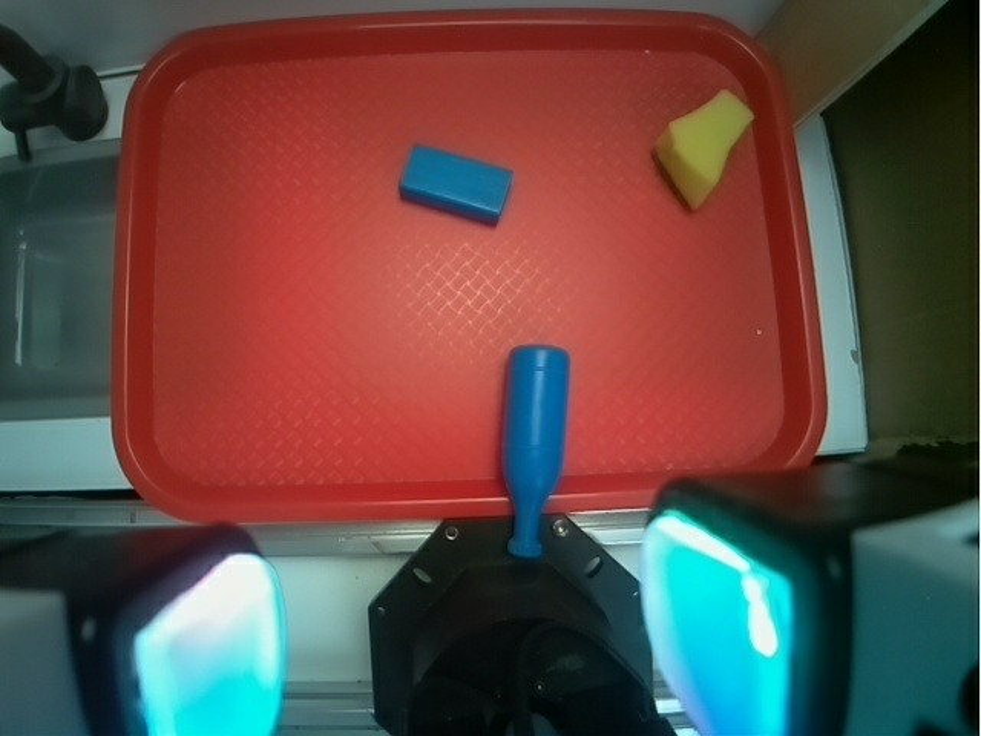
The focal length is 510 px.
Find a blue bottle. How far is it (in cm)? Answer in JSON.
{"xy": [534, 437], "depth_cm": 26.5}
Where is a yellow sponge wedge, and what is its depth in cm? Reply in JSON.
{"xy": [705, 144], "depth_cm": 28.1}
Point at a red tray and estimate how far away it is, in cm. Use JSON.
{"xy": [307, 443], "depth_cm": 28.6}
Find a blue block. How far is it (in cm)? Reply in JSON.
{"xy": [457, 183], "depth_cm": 28.9}
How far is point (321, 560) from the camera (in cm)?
28.9
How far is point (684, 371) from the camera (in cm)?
29.3
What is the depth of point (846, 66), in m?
0.243
